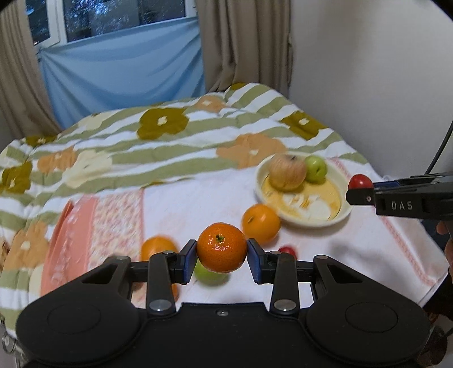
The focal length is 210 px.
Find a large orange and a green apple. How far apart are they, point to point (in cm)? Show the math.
Large orange: pixel (220, 244), depth ≈ 13.2 cm
Green apple: pixel (316, 168), depth ≈ 38.6 cm
Difference in the image plane ≈ 20.6 cm
Depth difference = 38.6 − 13.2 = 25.4 cm
Straight-line distance = √(difference in the image plane² + depth difference²) = √(20.6² + 25.4²) = 32.7 cm
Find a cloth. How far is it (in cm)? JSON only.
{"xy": [246, 38], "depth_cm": 102.4}
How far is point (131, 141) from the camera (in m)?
0.883
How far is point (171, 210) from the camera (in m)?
0.377
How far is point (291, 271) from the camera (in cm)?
8.6
